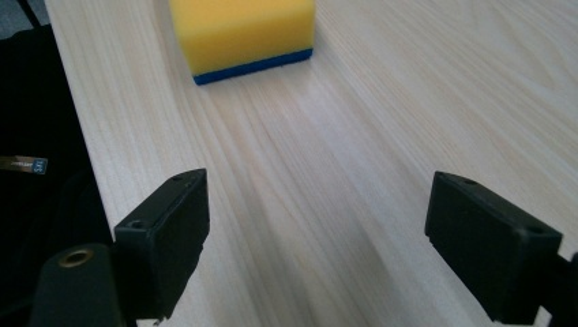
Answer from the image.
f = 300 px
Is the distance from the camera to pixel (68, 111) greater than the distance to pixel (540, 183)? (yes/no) Yes
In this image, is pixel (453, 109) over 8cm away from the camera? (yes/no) Yes
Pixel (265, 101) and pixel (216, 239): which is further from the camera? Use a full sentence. Of pixel (265, 101) and pixel (216, 239), the one with the larger depth is pixel (265, 101).
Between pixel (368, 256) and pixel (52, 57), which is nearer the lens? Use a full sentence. Between pixel (52, 57) and pixel (368, 256), the one more in the foreground is pixel (368, 256).
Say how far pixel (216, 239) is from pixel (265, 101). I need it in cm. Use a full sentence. The distance from pixel (216, 239) to pixel (265, 101) is 7.5cm.
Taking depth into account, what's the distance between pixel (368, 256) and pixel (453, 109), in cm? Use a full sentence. Measured point to point, pixel (368, 256) and pixel (453, 109) are 9.2cm apart.
